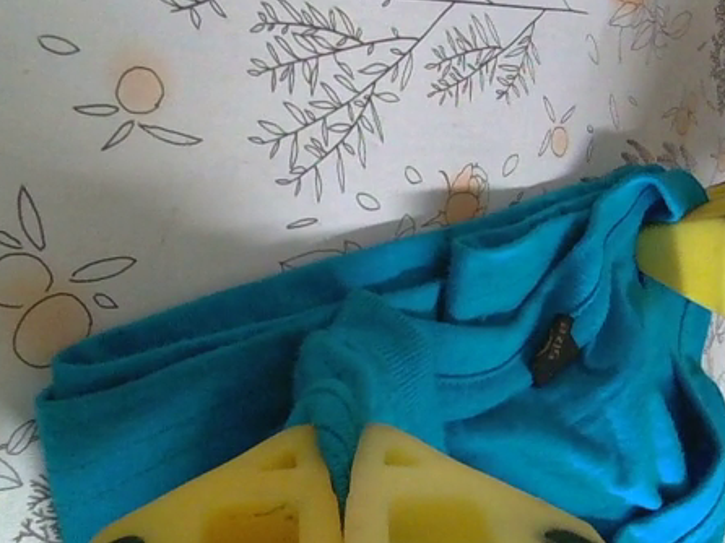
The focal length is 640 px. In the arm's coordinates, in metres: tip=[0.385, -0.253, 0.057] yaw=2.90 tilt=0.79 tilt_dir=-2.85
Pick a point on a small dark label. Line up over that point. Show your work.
Small dark label: pixel (560, 351)
Spot straight below the gripper: (236, 411)
Gap right in the picture ≈ 0.096 m
Gap up in the picture ≈ -0.006 m (measured in the arm's xy plane; from this camera angle, the point appears above the landing spot)
Picture right, in the arm's axes = (cos(yaw), sin(yaw)) = (cos(2.90), sin(2.90)) = (-0.971, 0.239)
Picture up, in the arm's axes = (-sin(yaw), cos(yaw)) = (-0.239, -0.971)
Move = gap right * picture right + gap up * picture up = 0.096 * (-0.971, 0.239) + (-0.006) * (-0.239, -0.971) = (-0.092, 0.029) m
New position = tip + move = (0.385, -0.253) + (-0.092, 0.029) = (0.293, -0.224) m
Length of the move = sqrt((-0.092)^2 + 0.029^2) = 0.096 m
Already lined up (within 0.02 m)? 0.096 >= 0.02, so no
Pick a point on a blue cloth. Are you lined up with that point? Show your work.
Blue cloth: pixel (415, 335)
Spot straight below the gripper: (236, 411)
Gap right in the picture ≈ 0.036 m
Gap up in the picture ≈ 0.010 m
Picture right, in the arm's axes = (cos(yaw), sin(yaw)) = (cos(2.90), sin(2.90)) = (-0.971, 0.239)
Picture up, in the arm's axes = (-sin(yaw), cos(yaw)) = (-0.239, -0.971)
Move = gap right * picture right + gap up * picture up = 0.036 * (-0.971, 0.239) + 0.010 * (-0.239, -0.971) = (-0.037, -0.001) m
New position = tip + move = (0.385, -0.253) + (-0.037, -0.001) = (0.348, -0.254) m
Length of the move = sqrt((-0.037)^2 + (-0.001)^2) = 0.037 m
Lined up (within 0.02 m)? 0.037 >= 0.02, so no
